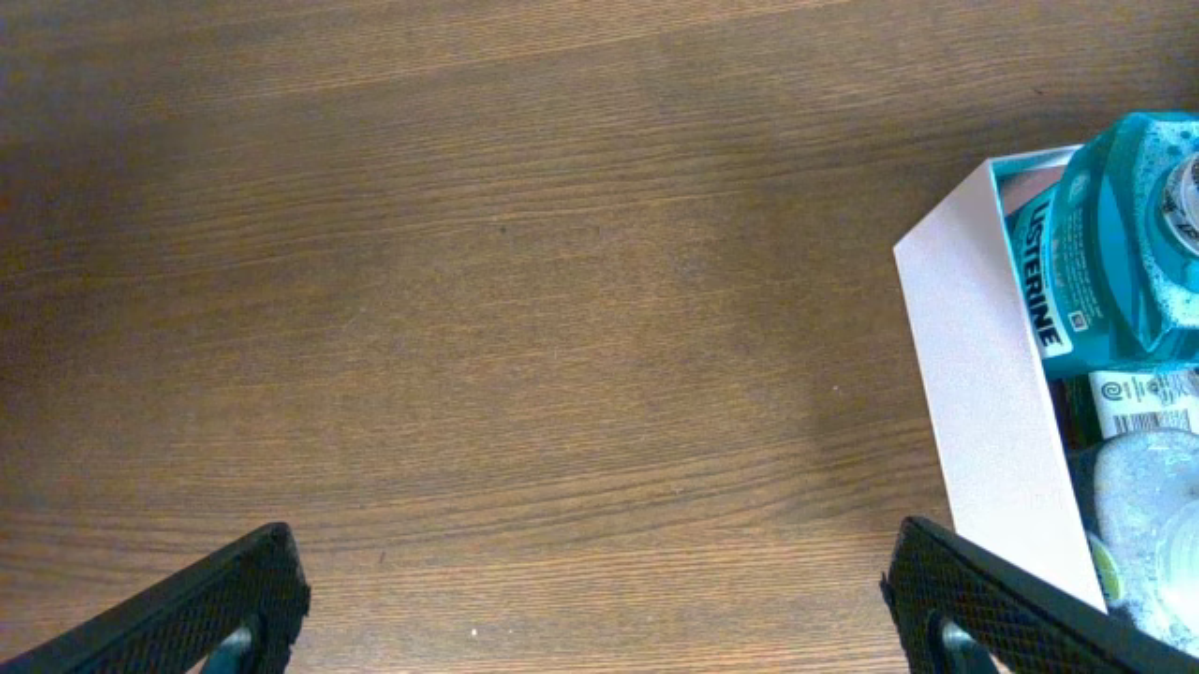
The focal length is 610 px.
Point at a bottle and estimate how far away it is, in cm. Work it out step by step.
Position in the image: (1106, 234)
Edge pixels: (1104, 133), (1104, 367)
Size in pixels = 367 - 133 = 234 px
Physical size: about 7.4 cm
Distance from the camera = focal length * physical size / size in pixels = 610 * 7.4 / 234 = 19.3 cm
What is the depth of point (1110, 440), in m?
0.193
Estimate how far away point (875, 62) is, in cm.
33.4
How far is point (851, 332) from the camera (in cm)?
30.5
